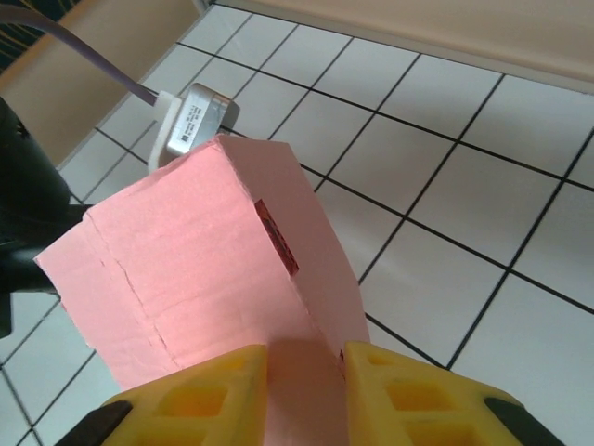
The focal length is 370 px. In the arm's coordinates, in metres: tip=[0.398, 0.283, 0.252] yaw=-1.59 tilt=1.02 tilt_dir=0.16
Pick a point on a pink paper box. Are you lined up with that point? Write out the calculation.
Pink paper box: pixel (213, 257)
Spot straight below the gripper: (304, 362)
Gap right in the image ≈ -0.015 m
Gap up in the image ≈ 0.021 m
Image right, in the arm's axes = (cos(yaw), sin(yaw)) = (cos(-1.59), sin(-1.59)) = (-0.019, -1.000)
Image up, in the arm's axes = (-sin(yaw), cos(yaw)) = (1.000, -0.019)
Move = gap right × image right + gap up × image up = -0.015 × (-0.019, -1.000) + 0.021 × (1.000, -0.019) = (0.021, 0.015) m
Goal = tip + move = (0.398, 0.283) + (0.021, 0.015) = (0.419, 0.298) m
Length of the move = √(0.021² + 0.015²) = 0.026 m
Lined up (within 0.02 m)? 0.026 ≥ 0.02, so no
